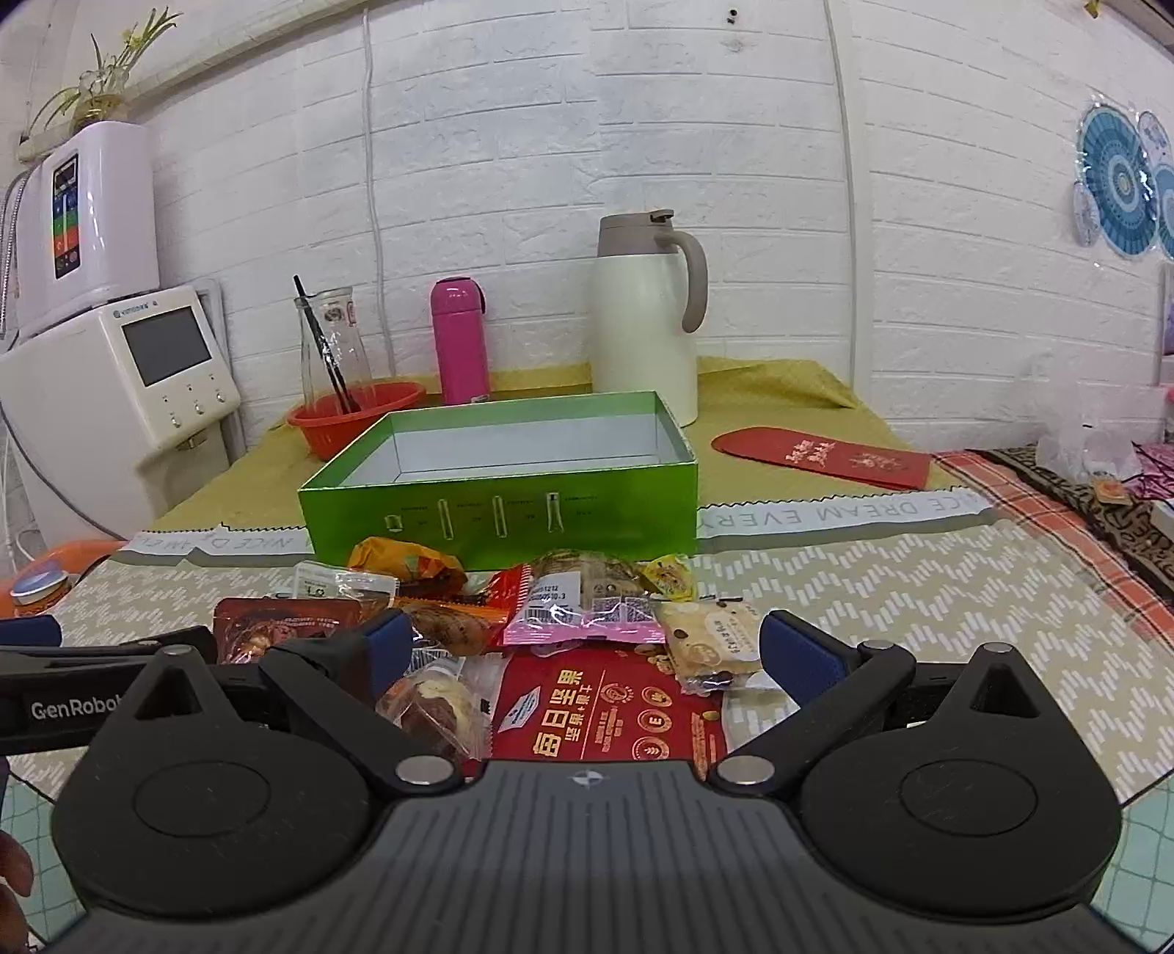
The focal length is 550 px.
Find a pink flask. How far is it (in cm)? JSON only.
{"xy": [458, 299], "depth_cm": 63.7}
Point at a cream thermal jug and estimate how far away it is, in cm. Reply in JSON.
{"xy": [650, 293], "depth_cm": 59.7}
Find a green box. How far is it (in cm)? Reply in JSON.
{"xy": [495, 485], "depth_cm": 35.0}
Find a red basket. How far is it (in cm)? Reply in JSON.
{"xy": [332, 432], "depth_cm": 59.7}
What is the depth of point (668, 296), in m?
0.601
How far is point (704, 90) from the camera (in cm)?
59.6
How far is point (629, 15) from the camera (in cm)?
55.1
